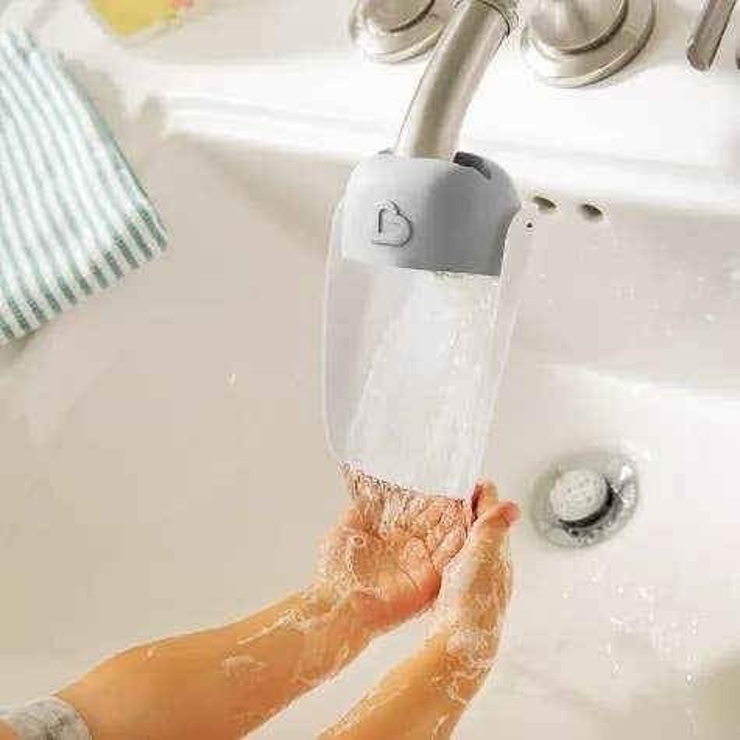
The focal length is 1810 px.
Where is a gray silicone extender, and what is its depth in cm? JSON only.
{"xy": [429, 214], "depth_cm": 71.1}
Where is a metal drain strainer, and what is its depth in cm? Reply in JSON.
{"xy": [584, 499], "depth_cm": 98.9}
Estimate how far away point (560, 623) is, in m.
0.952
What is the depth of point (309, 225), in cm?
103.2
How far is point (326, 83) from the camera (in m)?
0.981
